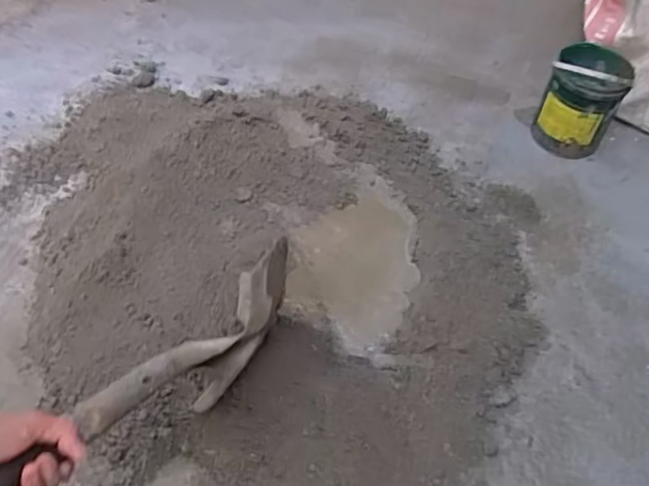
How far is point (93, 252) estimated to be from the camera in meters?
1.087

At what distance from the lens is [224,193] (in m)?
1.177

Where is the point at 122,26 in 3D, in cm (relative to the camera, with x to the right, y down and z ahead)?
(-54.3, -58.3, 167.6)

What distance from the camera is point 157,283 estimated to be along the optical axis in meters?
1.044

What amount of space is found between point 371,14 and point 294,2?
23.8 cm

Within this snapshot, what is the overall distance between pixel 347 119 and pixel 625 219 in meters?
0.616

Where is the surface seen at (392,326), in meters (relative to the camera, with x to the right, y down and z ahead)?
(0.113, 0.138, 1.017)

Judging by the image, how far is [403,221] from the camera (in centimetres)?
114.8

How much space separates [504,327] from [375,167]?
0.406m

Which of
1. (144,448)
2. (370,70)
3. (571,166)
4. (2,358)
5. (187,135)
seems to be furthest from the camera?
(370,70)

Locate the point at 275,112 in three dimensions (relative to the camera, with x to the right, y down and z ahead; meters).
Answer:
(-0.104, -0.280, 1.317)

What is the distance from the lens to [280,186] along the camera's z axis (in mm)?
1203

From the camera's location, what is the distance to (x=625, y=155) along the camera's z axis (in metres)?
1.363

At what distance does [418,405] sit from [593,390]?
12.93 inches

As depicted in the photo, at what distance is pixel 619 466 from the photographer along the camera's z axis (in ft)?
3.157

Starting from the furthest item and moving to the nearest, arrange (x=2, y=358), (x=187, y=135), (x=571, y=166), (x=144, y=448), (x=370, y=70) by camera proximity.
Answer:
(x=370, y=70) > (x=571, y=166) > (x=187, y=135) > (x=2, y=358) > (x=144, y=448)

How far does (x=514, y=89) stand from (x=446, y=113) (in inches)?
7.86

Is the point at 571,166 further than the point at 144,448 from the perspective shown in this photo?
Yes

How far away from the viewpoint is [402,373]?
0.963 meters

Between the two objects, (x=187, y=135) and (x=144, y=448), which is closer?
(x=144, y=448)

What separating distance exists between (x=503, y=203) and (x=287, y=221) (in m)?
0.461

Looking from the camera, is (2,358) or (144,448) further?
(2,358)

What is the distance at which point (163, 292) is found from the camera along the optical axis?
103.0 cm
